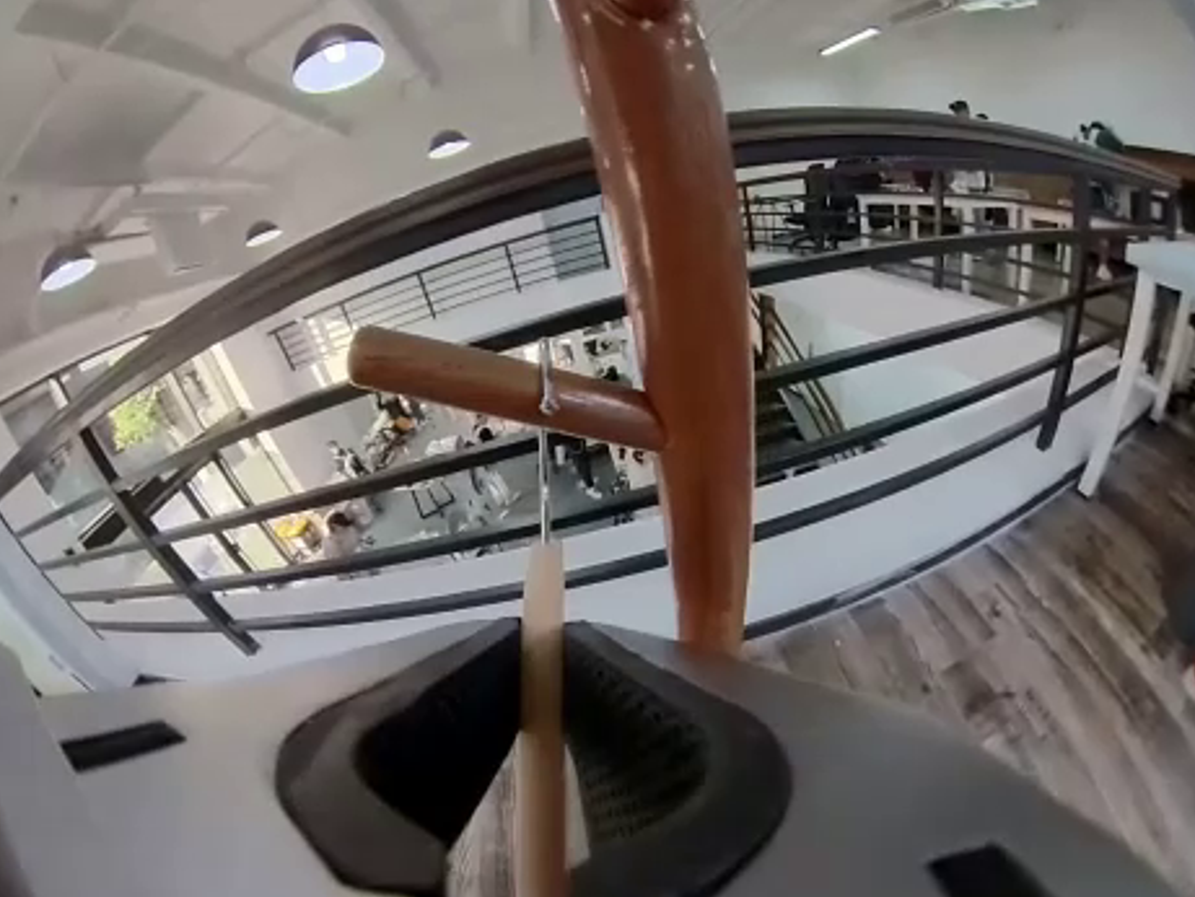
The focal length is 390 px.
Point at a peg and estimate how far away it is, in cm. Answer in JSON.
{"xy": [452, 372], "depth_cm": 9.2}
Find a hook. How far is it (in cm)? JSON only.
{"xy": [545, 395], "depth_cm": 9.8}
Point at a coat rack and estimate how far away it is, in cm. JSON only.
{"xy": [677, 263], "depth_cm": 8.7}
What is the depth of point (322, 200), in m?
4.528
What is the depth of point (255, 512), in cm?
70.7
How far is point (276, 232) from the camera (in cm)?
437.1
